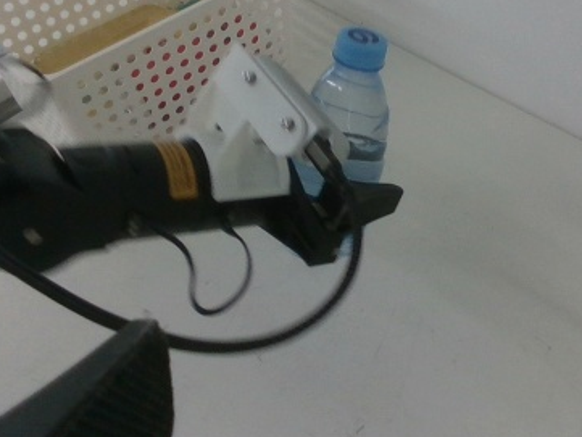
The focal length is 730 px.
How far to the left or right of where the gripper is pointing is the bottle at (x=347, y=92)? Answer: 1.0 cm to the left
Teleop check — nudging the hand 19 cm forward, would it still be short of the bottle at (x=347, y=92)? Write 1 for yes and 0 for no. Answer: 1
